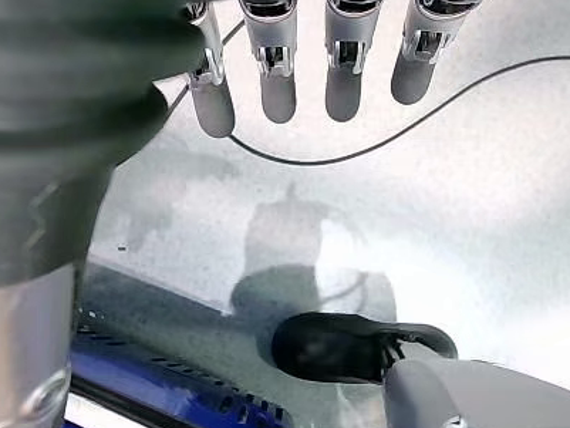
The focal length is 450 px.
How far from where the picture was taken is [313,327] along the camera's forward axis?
0.433m

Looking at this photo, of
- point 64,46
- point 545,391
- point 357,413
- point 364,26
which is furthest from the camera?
point 357,413

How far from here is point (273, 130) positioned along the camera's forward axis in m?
0.499

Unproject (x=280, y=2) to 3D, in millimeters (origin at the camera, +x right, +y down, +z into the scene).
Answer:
(-1, -48, 102)

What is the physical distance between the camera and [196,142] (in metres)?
0.497

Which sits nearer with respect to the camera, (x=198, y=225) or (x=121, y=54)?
(x=121, y=54)

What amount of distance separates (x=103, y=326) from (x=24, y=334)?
0.464 m

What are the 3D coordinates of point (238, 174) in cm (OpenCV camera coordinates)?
(-5.2, -4.4, 49.1)

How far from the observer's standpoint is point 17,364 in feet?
0.179

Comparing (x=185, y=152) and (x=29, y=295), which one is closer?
(x=29, y=295)

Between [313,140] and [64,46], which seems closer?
[64,46]

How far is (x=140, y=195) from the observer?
0.489 m

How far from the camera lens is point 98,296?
0.478 metres

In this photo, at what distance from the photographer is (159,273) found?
1.567 ft

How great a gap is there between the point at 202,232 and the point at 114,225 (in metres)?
0.093

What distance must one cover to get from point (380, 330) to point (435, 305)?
3.28 inches

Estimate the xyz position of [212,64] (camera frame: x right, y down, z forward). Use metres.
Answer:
(-0.024, -0.049, 0.147)

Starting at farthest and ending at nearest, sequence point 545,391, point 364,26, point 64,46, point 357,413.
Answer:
point 357,413
point 545,391
point 364,26
point 64,46

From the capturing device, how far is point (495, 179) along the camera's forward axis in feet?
1.589

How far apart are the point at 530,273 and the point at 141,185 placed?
427 millimetres

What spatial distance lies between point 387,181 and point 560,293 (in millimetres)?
219

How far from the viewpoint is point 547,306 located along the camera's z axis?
46.9cm

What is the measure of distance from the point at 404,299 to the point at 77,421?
37.6cm
